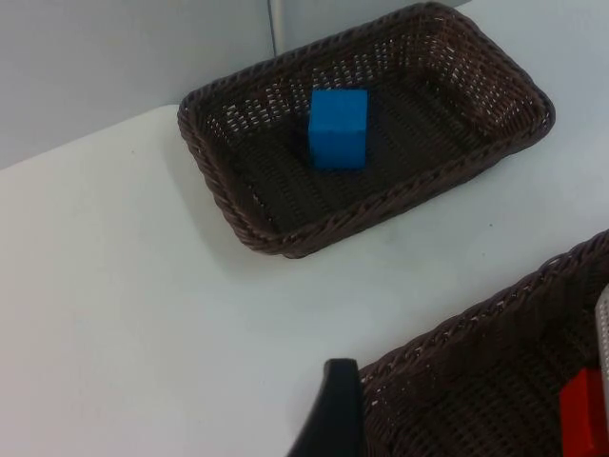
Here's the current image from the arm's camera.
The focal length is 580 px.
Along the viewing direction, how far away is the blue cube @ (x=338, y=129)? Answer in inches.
19.4 inches
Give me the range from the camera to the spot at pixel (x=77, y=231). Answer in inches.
21.1 inches
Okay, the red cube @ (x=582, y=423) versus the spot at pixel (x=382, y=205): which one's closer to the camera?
the red cube @ (x=582, y=423)
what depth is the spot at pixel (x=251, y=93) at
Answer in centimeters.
53.9 centimeters
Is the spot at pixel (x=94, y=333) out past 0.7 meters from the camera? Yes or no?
no
